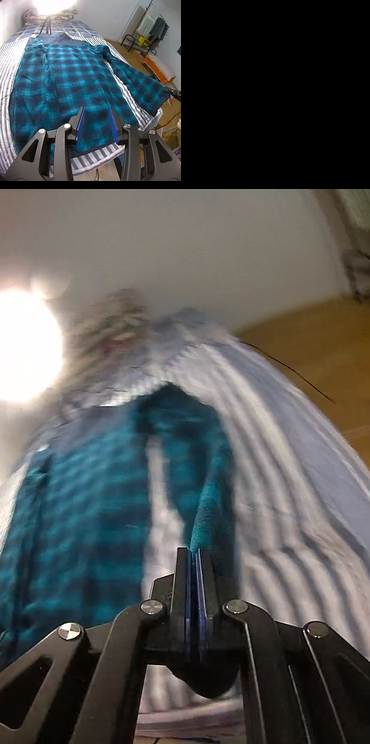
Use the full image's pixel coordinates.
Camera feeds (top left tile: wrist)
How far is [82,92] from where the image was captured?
0.984 ft

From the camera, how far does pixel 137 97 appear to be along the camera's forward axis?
0.343 m

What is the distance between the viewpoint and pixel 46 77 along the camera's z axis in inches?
10.19

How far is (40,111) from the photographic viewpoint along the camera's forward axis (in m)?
0.192

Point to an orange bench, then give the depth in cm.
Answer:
(158, 69), 128.2 cm

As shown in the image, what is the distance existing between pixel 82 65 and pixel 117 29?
7.530 feet

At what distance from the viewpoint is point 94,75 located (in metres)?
0.360

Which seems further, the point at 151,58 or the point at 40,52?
the point at 151,58

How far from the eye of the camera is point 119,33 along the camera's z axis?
1.998m

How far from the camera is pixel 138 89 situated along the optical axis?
1.148ft

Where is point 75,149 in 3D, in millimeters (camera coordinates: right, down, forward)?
(-42, 153, 182)

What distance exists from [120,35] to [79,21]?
1.387 meters

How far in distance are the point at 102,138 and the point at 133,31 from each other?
2.993 metres

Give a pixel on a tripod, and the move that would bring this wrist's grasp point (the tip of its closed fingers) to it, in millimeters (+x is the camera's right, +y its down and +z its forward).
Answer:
[48, 26], offset (-350, -518, 333)

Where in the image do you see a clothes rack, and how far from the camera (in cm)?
[150,35], 167.9 cm

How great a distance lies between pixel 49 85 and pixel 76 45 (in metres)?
0.373

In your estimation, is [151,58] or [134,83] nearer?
[134,83]

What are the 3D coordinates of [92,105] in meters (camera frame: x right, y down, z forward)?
(0.004, 0.049, 0.276)

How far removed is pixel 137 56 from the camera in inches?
69.54

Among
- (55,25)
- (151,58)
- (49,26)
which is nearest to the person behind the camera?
(49,26)
